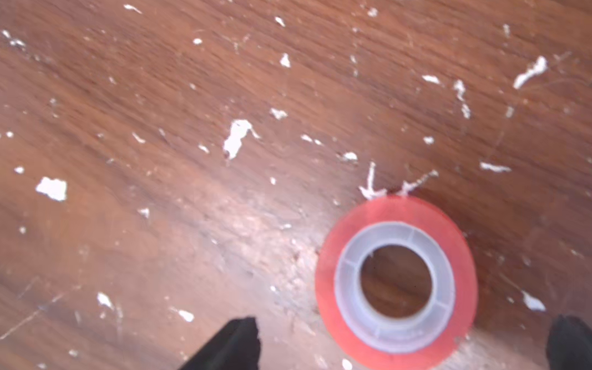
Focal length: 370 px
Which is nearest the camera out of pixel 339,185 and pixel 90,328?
Pixel 339,185.
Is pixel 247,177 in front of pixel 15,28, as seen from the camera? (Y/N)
Y.
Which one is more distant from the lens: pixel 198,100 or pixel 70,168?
Pixel 70,168.
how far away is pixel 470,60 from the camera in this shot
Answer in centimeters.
11.6 cm.
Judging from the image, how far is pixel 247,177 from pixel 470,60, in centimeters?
9.2 cm.
